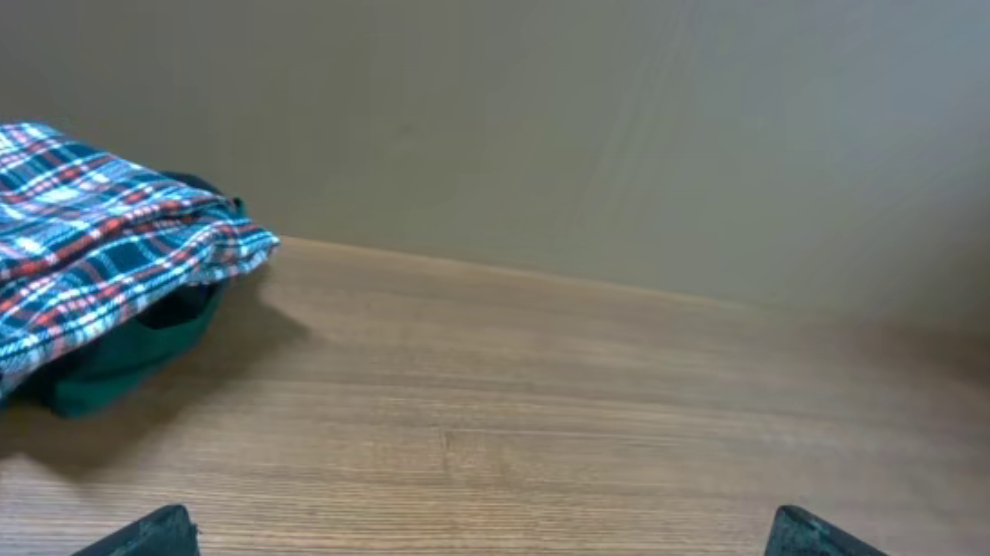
> How wide is the dark green garment located at (x=77, y=386), so I know how far to open the claw?
~34 millimeters
> What is the real-world size of the dark green garment located at (x=77, y=386) at its longest?
~114 millimeters
> How far off is the dark green garment located at (x=77, y=386) from whoever took this picture?
~323 millimeters
